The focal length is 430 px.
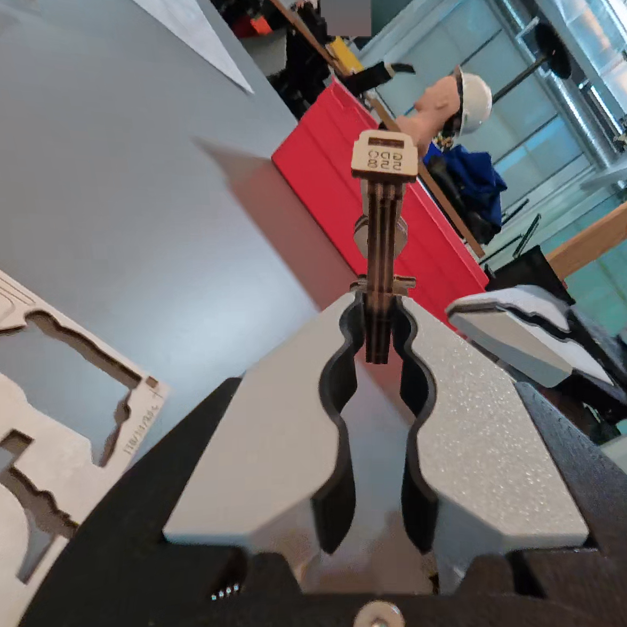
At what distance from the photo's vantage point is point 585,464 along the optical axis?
0.07m

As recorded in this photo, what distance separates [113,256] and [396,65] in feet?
15.90

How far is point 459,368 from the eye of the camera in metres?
0.09

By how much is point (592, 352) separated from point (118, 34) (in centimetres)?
40.6

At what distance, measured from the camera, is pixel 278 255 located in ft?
1.13

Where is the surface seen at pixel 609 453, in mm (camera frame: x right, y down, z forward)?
(2063, 975, 2601)

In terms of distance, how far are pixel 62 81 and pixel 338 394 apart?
10.32 inches

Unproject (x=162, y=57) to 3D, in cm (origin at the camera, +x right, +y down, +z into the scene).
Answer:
(-12.1, -21.7, 41.1)

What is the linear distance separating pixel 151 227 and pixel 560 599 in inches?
9.36

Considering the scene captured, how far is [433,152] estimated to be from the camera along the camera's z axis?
2.23 meters

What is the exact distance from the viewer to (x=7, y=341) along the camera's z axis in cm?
15.0

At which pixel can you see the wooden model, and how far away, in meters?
(382, 246), 0.141 meters

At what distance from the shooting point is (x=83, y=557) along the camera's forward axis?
0.217 feet

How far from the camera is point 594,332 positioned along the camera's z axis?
232 millimetres

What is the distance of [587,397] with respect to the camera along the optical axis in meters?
0.19
